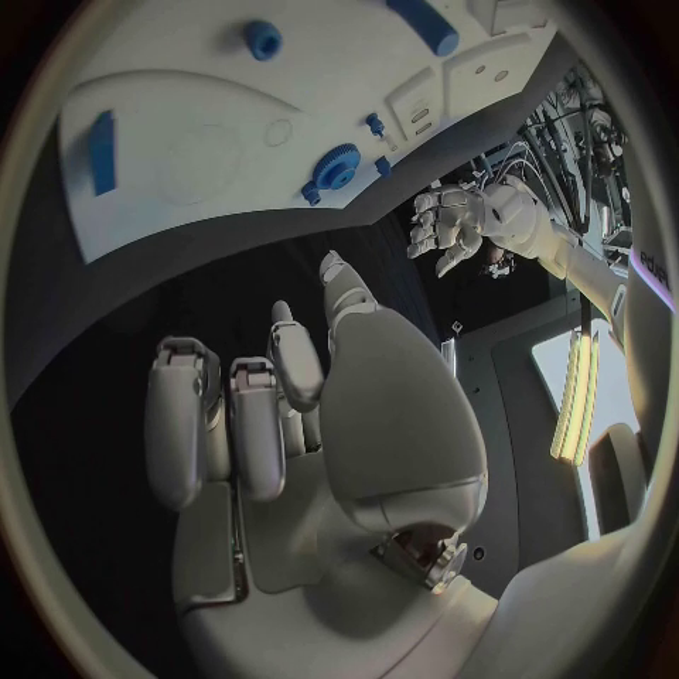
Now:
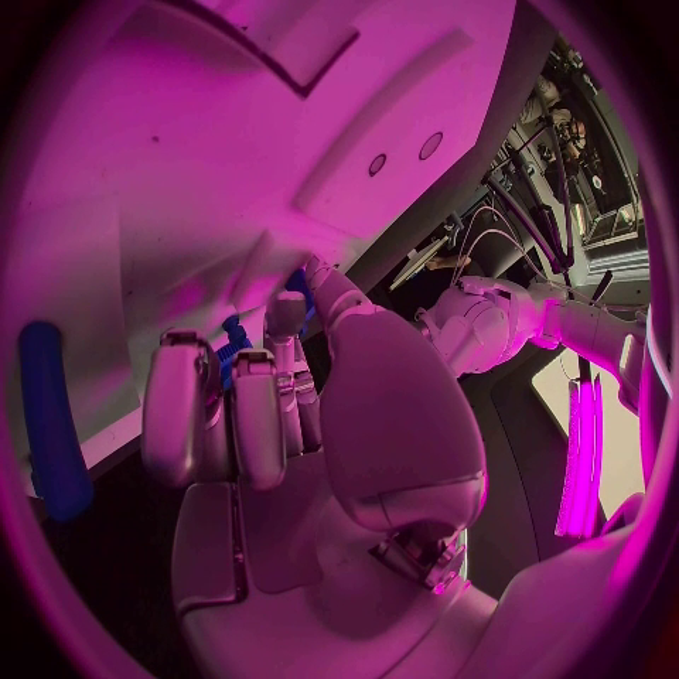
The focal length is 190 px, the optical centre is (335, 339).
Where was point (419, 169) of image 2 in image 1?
[490, 86]
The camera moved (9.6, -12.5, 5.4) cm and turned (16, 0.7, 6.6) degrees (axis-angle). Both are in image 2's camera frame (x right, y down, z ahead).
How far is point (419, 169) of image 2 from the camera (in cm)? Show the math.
In image 1: (490, 86)
Lens distortion: too large to triangulate
Estimated depth ≈ 11.7 cm
